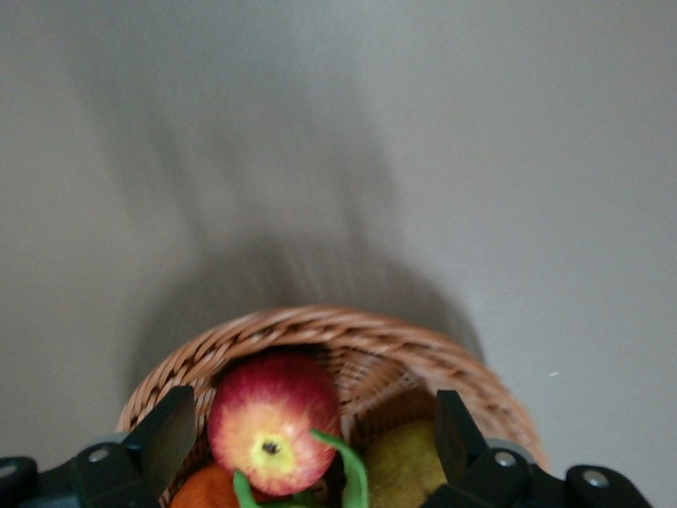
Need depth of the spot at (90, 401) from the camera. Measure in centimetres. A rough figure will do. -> 27cm
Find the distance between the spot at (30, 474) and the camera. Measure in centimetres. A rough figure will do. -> 10cm
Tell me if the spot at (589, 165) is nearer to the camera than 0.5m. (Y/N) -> Y
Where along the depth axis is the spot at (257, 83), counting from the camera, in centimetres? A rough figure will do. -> 23cm
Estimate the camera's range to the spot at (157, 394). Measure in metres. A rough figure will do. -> 0.20m
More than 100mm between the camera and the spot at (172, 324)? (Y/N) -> Y
